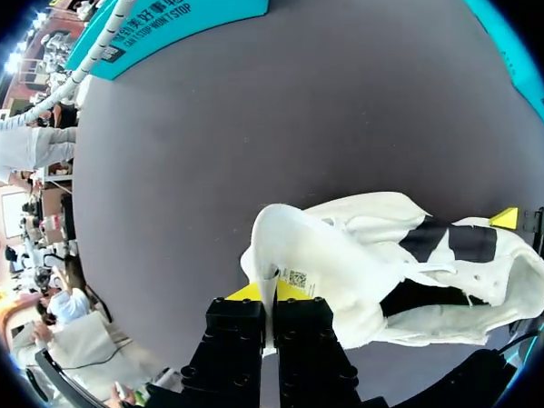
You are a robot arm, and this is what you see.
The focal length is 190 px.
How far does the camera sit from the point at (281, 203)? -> 170 millimetres
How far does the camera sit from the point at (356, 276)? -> 126 millimetres
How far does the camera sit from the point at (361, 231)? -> 132 millimetres
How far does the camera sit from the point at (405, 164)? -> 136 millimetres
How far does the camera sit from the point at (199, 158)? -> 188 millimetres
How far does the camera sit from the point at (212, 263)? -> 197 millimetres
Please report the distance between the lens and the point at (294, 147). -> 161 millimetres
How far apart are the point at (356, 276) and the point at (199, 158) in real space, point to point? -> 183 millimetres
